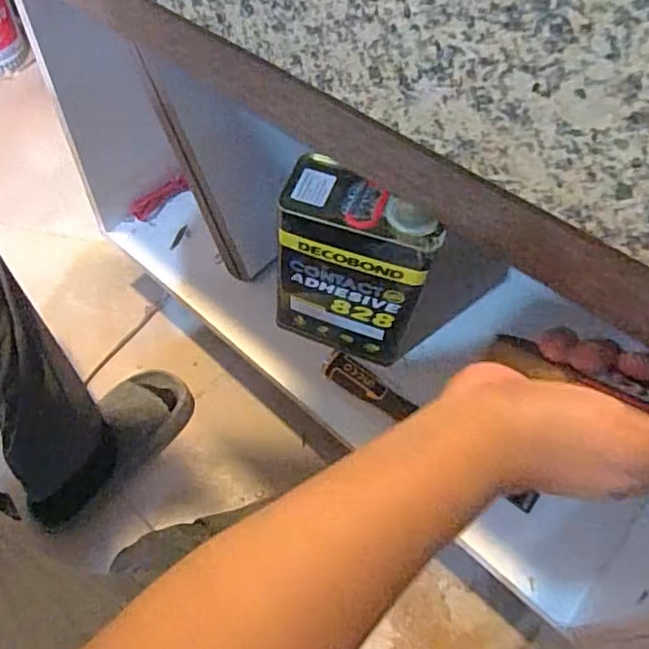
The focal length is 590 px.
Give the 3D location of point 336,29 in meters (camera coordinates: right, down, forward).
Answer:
(0.003, -0.144, 0.283)

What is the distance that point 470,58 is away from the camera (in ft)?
0.82

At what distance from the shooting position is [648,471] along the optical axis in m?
0.29

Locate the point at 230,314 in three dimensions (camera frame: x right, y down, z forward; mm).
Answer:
(-139, -16, 816)

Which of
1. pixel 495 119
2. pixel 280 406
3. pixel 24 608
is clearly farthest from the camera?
pixel 280 406

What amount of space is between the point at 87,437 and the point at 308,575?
0.53m

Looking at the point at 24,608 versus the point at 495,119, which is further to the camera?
the point at 24,608

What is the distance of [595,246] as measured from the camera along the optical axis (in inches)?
12.62

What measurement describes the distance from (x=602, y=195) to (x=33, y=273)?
100.6 cm

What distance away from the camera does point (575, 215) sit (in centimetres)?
27.4

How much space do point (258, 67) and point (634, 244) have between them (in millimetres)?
249

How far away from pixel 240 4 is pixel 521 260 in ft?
0.70

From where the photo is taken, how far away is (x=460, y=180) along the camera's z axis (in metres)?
0.35

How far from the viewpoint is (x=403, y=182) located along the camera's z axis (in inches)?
14.66

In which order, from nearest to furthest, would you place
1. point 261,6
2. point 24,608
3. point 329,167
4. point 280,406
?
point 261,6 < point 24,608 < point 329,167 < point 280,406

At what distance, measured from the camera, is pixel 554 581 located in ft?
2.17

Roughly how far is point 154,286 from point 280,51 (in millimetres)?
727

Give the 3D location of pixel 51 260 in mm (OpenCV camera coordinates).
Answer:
(-518, -122, 1025)

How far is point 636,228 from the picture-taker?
26.0 centimetres

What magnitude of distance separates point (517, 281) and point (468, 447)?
0.58 m

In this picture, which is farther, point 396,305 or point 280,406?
point 280,406

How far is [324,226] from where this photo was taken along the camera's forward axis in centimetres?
59.2

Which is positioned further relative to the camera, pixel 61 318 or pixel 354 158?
pixel 61 318
